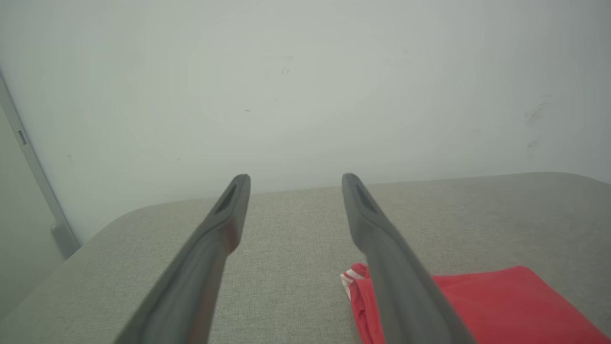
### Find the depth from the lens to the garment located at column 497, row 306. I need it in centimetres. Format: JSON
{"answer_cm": 22.4}

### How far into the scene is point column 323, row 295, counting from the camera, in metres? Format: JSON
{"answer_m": 0.263}

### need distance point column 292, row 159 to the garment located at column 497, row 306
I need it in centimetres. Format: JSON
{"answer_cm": 51.1}

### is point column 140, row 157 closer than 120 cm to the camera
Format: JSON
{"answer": true}

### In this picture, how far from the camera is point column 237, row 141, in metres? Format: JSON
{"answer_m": 0.628}

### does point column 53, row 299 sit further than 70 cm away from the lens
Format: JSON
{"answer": false}

